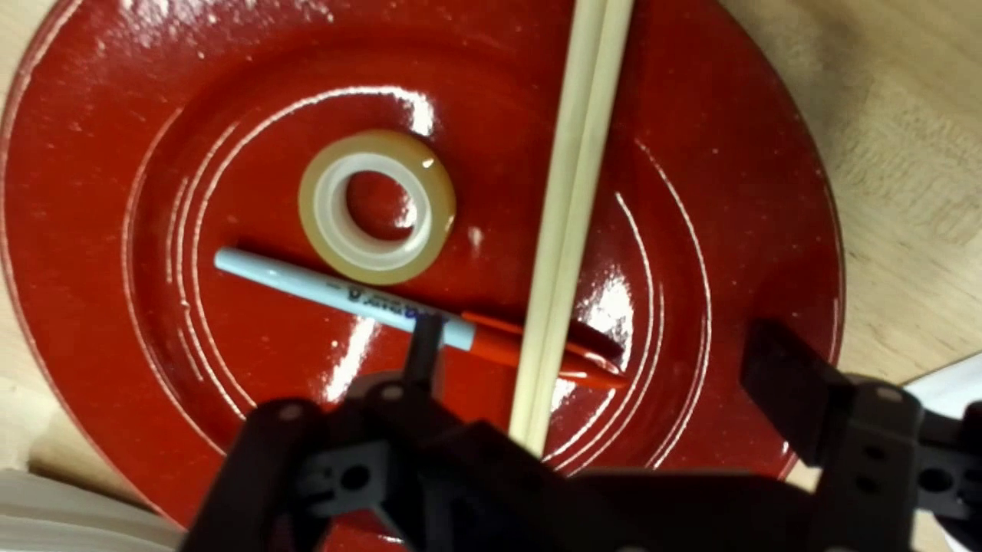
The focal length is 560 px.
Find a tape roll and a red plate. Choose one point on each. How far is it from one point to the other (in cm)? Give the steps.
Tape roll: pixel (377, 261), depth ≈ 17.2 cm
Red plate: pixel (182, 96), depth ≈ 15.8 cm
Offset across the image ≈ 6.9 cm
Depth offset = 17.2 − 15.8 = 1.4 cm
Distance = √(offset across the image² + depth offset²) = √(6.9² + 1.4²) = 7.0 cm
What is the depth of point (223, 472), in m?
0.09
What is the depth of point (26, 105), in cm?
15.5
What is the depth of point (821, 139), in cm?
15.7
